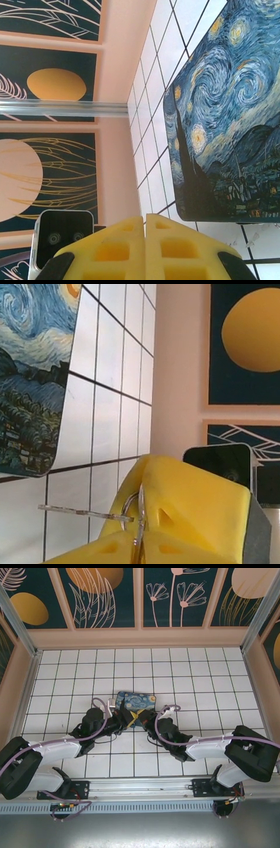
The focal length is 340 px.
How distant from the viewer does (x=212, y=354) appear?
2.371ft

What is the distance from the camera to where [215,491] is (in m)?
0.107

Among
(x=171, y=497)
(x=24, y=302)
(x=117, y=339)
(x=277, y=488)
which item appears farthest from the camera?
(x=117, y=339)

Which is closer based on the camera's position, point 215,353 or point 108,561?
point 108,561

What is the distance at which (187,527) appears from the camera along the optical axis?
0.095m

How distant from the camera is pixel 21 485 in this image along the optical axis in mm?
271

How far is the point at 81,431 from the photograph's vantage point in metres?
0.376

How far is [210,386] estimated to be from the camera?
0.720 m

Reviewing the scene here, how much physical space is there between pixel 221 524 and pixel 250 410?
63.4cm

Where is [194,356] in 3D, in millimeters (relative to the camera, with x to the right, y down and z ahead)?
(119, -146, 731)

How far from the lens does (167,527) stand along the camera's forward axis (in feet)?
0.323

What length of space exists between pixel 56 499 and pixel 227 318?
562 mm

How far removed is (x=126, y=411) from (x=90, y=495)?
16.7 centimetres

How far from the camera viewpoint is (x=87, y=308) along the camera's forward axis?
0.379 m

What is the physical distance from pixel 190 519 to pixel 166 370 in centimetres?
65.6

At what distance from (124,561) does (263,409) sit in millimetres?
672

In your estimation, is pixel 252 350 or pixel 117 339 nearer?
pixel 117 339

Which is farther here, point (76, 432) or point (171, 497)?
point (76, 432)

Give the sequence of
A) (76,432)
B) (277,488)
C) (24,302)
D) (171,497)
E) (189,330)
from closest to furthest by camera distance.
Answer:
(171,497), (24,302), (277,488), (76,432), (189,330)

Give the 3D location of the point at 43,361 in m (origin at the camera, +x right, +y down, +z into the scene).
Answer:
(-0.047, -0.030, 0.162)

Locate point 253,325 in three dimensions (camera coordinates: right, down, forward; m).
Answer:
(0.237, -0.207, 0.705)

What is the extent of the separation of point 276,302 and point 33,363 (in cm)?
67.2

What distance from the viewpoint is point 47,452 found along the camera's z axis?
169mm
